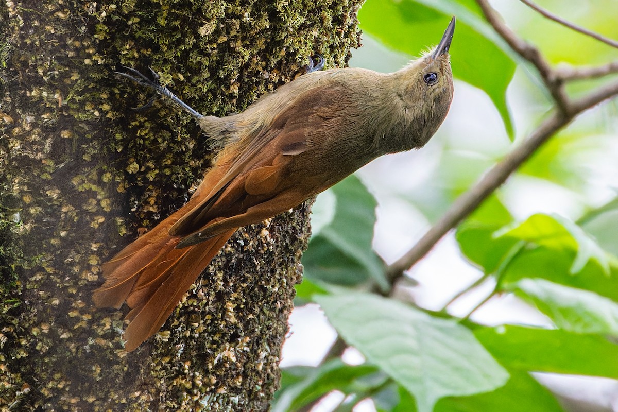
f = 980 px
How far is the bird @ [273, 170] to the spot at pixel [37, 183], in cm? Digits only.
9.3

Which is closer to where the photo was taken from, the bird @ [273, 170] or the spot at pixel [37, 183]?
spot at pixel [37, 183]

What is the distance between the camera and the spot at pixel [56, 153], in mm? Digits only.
322

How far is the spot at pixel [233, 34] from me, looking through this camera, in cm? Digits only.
34.4

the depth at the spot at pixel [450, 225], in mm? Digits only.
526

